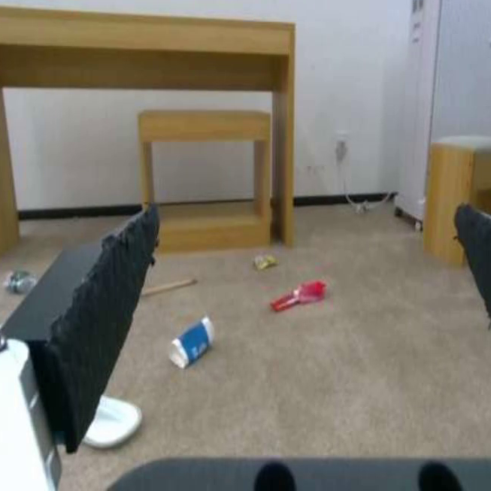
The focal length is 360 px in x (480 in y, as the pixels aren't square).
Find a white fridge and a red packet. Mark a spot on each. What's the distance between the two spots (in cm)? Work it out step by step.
White fridge: at (460, 91), depth ≈ 190.6 cm
Red packet: at (310, 292), depth ≈ 131.8 cm
Gap in the image plane ≈ 111.7 cm
Depth gap = 190.6 - 131.8 = 58.8 cm
Straight-line distance = sqrt(gap in the image plane^2 + depth gap^2) = sqrt(111.7^2 + 58.8^2) = 126.2 cm
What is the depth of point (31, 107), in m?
2.00
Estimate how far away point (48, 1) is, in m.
1.93
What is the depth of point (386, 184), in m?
2.56
